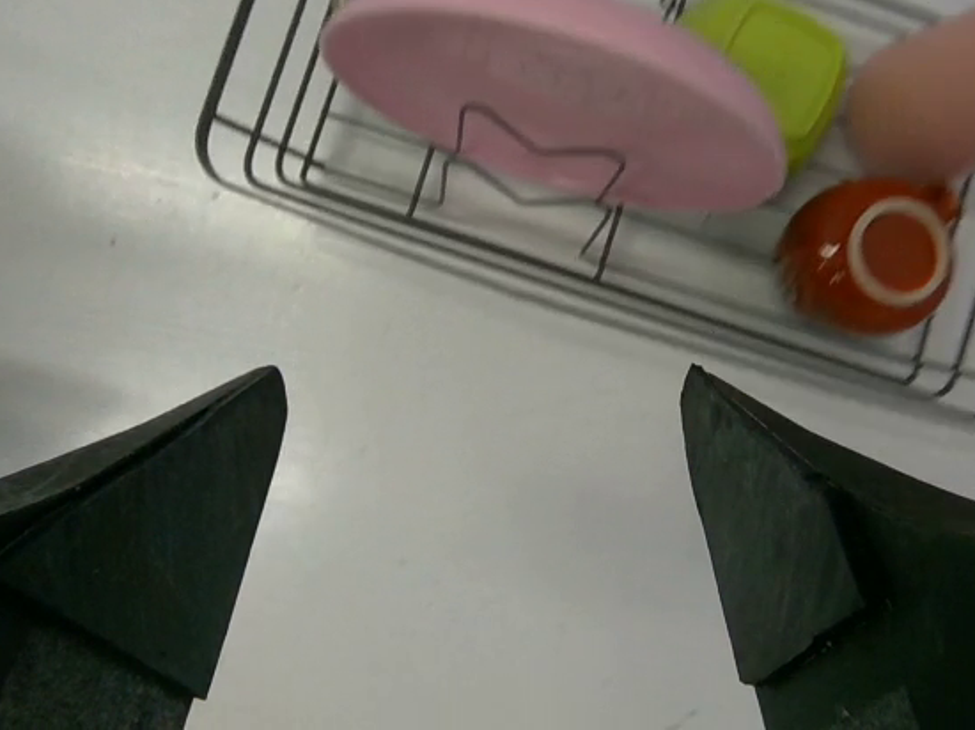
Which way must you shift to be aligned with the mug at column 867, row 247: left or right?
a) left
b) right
b)
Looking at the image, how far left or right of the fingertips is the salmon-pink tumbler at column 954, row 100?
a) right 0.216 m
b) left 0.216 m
a)
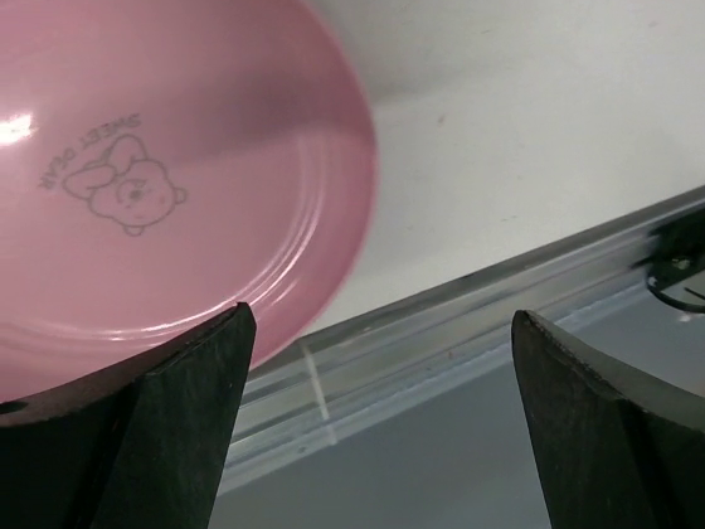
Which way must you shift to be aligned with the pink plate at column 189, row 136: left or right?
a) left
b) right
a)
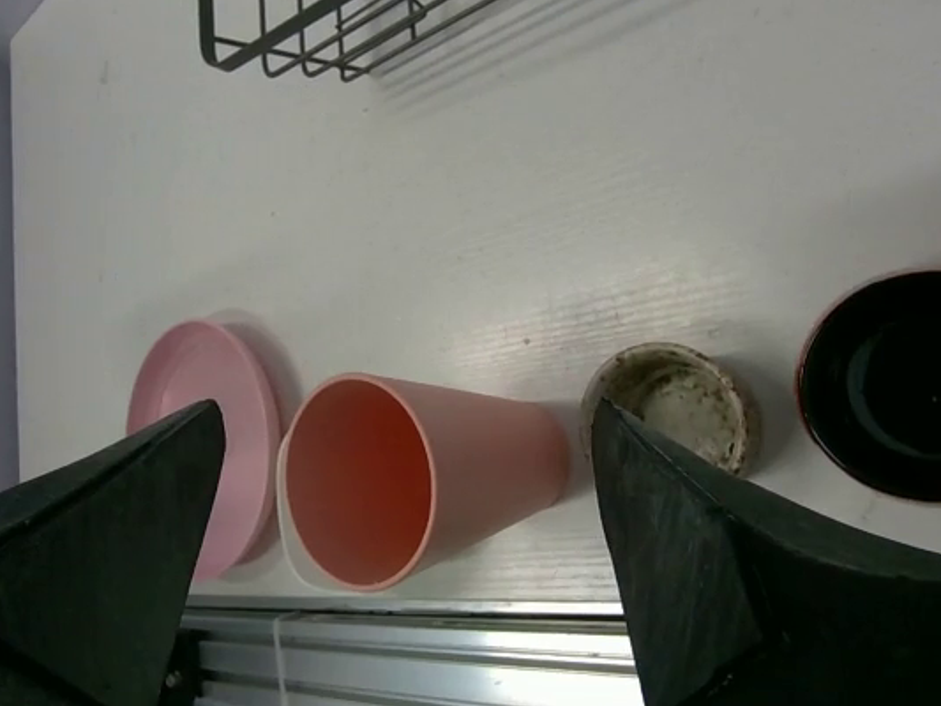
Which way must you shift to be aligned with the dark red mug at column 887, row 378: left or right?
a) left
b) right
b)
